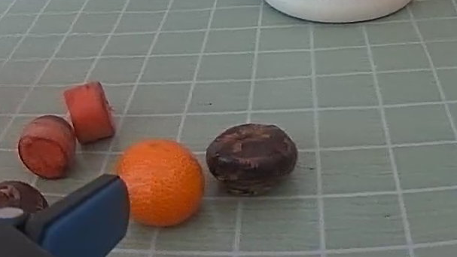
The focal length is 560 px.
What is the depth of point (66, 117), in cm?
31.0
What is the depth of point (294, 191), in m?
0.258
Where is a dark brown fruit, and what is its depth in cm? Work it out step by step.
Location: (251, 157)
Endpoints: (218, 181), (284, 131)
Span in pixels = √((284 − 218)² + (181 − 131)²) = 83 px
True span ≈ 3.7 cm
Distance from the camera = focal length × true span ÷ span in pixels = 560 × 3.7 ÷ 83 = 25.0 cm
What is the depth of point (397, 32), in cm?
38.7
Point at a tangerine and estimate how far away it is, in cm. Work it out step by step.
Location: (159, 171)
Endpoints: (148, 140), (177, 224)
Span in pixels = √((177 − 148)² + (224 − 140)²) = 89 px
True span ≈ 3.8 cm
Distance from the camera = focal length × true span ÷ span in pixels = 560 × 3.8 ÷ 89 = 23.9 cm
